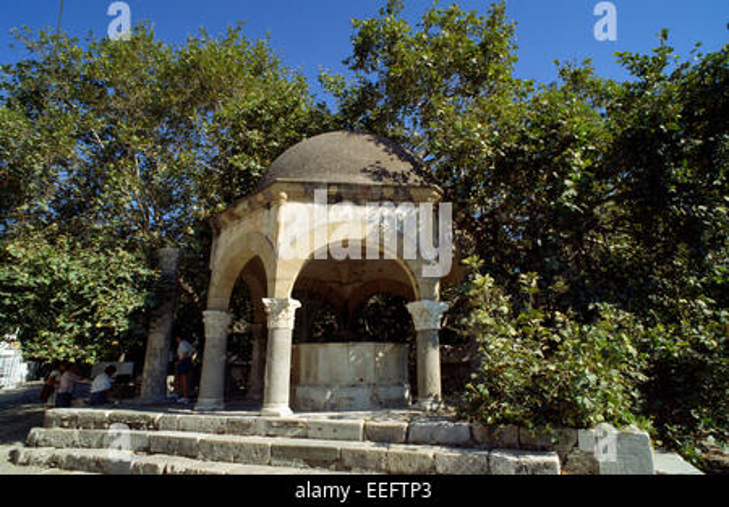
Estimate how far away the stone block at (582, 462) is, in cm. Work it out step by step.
Edges: (562, 464), (598, 464)
Physical span ≈ 34.3 cm
Apparent span = 598 - 562 = 36 px
Focal length ≈ 420 px
Distance from the camera = focal length * physical span / apparent span = 420 * 34.3 / 36 = 400.2 cm
